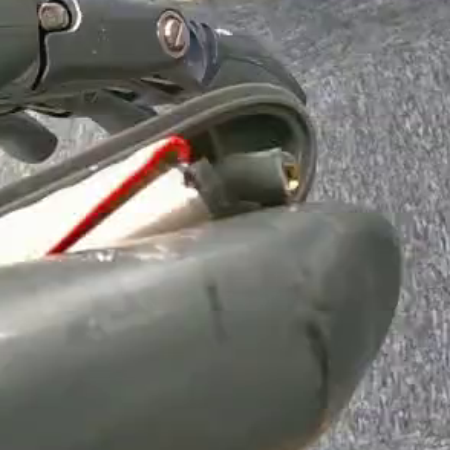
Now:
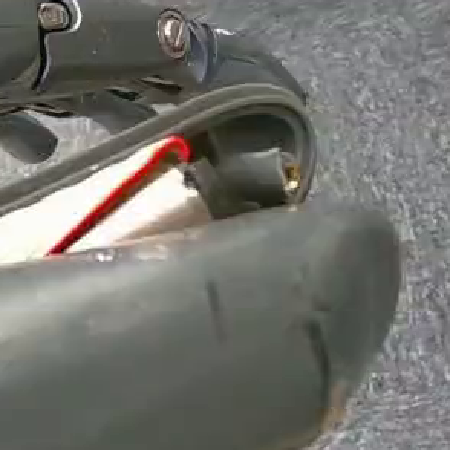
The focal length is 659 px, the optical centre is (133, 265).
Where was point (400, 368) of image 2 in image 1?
[429, 409]
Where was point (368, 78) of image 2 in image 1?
[418, 102]
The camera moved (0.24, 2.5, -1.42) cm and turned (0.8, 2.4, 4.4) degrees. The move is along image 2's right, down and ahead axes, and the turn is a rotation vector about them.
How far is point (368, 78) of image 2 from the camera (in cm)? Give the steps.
In image 1: (418, 102)
Lens distortion: small
Without the rotation = (418, 102) rotated by (-0.8, -2.4, -4.4) degrees = (372, 94)
Disparity in y = 94 - 78 = 16 px
Pixels from centre = 94 - 265 = -171 px
Depth = (focal length * move down - pixels from centre * move ahead) / disparity = (659 * 2.5 - (-171) * (-1.42)) / 16 = (1647.5 - 242.82) / 16 = 1404.68 / 16 = 87.8 cm
